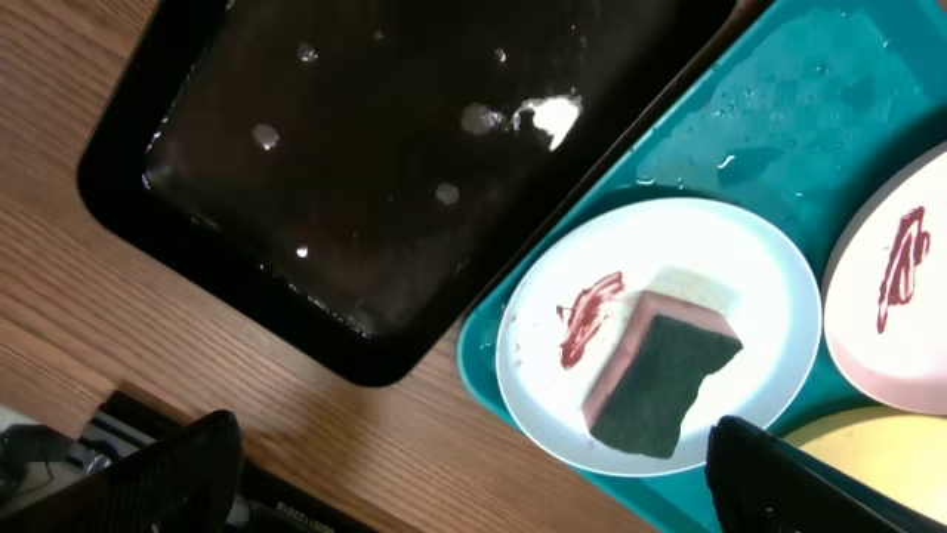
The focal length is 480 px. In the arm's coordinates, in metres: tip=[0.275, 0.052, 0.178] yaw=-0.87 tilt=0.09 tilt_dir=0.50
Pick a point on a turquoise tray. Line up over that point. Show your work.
Turquoise tray: at (817, 102)
Going straight down, the gripper lands at: (468, 209)
Offset right in the image ≈ 0.180 m
Offset up in the image ≈ 0.057 m
Image right, in the arm's axes = (cos(yaw), sin(yaw)) = (cos(-0.87), sin(-0.87)) = (0.645, -0.764)
Image up, in the arm's axes = (-sin(yaw), cos(yaw)) = (0.764, 0.645)
Move = offset right × image right + offset up × image up = 0.180 × (0.645, -0.764) + 0.057 × (0.764, 0.645) = (0.160, -0.101) m
New position = tip + move = (0.275, 0.052) + (0.160, -0.101) = (0.435, -0.049) m
Distance to move = √(0.160² + (-0.101)²) = 0.189 m
Lined up before moving (within 0.02 m)? 0.189 ≥ 0.02, so no
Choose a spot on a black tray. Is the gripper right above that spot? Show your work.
Black tray: at (395, 88)
Going straight down, the gripper lands at: (468, 209)
Offset right in the image ≈ -0.036 m
Offset up in the image ≈ 0.062 m
Image right, in the arm's axes = (cos(yaw), sin(yaw)) = (cos(-0.87), sin(-0.87)) = (0.645, -0.764)
Image up, in the arm's axes = (-sin(yaw), cos(yaw)) = (0.764, 0.645)
Move = offset right × image right + offset up × image up = -0.036 × (0.645, -0.764) + 0.062 × (0.764, 0.645) = (0.024, 0.067) m
New position = tip + move = (0.275, 0.052) + (0.024, 0.067) = (0.299, 0.119) m
Distance to move = √(0.024² + 0.067²) = 0.071 m
Lined up (within 0.02 m)? 0.071 ≥ 0.02, so no
